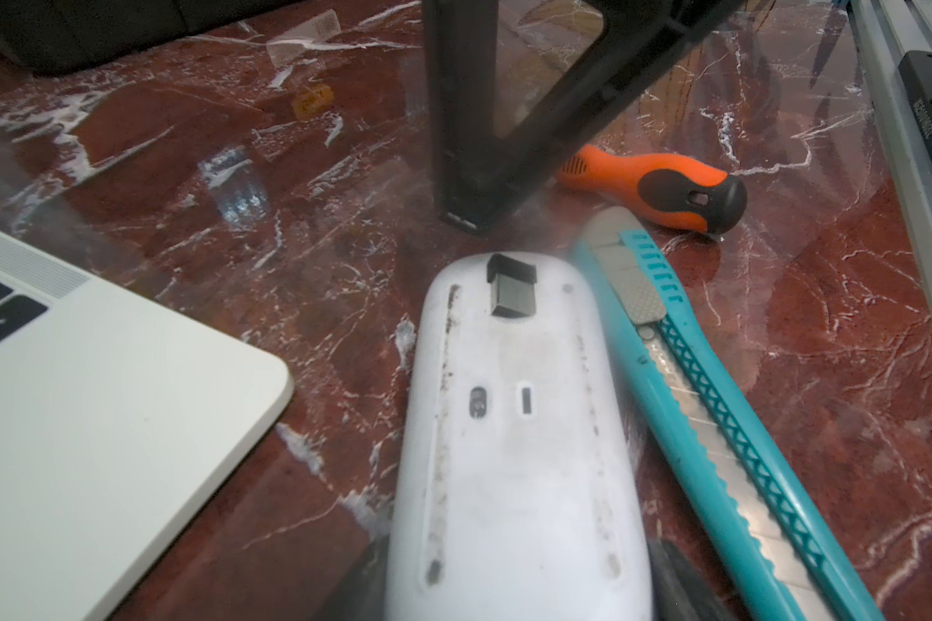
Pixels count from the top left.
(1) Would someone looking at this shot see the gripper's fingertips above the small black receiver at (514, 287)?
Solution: No.
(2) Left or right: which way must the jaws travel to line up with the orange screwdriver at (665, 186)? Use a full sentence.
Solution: With the gripper as reference, the orange screwdriver at (665, 186) sits to the right.
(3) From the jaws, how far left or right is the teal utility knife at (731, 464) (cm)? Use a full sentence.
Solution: To be in line with the teal utility knife at (731, 464), the fingertips should slide 5.6cm to the right.
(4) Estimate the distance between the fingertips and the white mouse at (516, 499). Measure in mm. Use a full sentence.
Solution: The separation between the fingertips and the white mouse at (516, 499) measures 18mm.
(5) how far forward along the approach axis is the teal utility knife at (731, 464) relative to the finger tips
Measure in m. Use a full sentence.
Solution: Measured along the approach axis, the fingertips are short of the teal utility knife at (731, 464) by 0.020m.
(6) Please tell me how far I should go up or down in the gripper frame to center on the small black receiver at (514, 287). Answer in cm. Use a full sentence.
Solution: The gripper's vertical error to the small black receiver at (514, 287), expressed in its own frame, is 4.0cm up.
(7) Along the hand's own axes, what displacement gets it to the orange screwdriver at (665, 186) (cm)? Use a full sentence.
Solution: Measured from the fingertips in the tool frame, the orange screwdriver at (665, 186) lies 6.0cm to the right, 5.4cm up and 11.3cm forward.
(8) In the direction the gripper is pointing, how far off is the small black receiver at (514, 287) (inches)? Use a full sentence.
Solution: Projected onto the approach axis, the distance from the fingertips to the small black receiver at (514, 287) comes to 2.0in.
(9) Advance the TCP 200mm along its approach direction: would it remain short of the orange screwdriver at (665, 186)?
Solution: No
